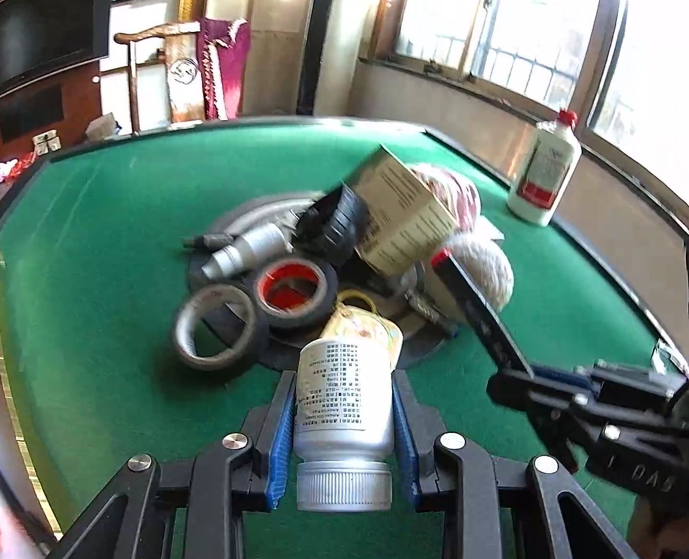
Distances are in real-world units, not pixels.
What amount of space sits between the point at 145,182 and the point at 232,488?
1.251 feet

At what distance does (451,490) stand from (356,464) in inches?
1.17

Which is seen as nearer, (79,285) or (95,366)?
(95,366)

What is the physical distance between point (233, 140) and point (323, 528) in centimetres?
50.1

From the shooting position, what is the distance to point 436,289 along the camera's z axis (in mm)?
217

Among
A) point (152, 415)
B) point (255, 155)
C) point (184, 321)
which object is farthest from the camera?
point (255, 155)

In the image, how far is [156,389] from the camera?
6.09 inches

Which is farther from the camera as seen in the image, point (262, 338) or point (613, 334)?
point (613, 334)

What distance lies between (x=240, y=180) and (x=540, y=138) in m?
0.40

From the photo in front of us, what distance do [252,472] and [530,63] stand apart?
1.69 m

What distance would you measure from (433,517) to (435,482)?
9.9 cm

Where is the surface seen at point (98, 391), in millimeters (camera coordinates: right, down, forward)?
(-148, 64, 142)

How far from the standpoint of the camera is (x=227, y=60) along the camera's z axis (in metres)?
0.85

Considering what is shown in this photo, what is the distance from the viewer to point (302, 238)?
0.766 ft

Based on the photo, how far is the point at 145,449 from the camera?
127mm

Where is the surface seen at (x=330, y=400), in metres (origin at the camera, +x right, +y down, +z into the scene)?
(-0.004, 0.035, 0.089)

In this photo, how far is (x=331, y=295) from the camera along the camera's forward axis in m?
0.20

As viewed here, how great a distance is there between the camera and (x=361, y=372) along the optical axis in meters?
0.09

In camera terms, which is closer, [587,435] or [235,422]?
[587,435]

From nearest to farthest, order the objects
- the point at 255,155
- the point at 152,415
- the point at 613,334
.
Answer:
the point at 152,415 → the point at 613,334 → the point at 255,155

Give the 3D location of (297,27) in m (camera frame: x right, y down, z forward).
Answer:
(-0.275, -1.543, 1.500)

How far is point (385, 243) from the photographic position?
0.730 ft

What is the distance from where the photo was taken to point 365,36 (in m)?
1.55
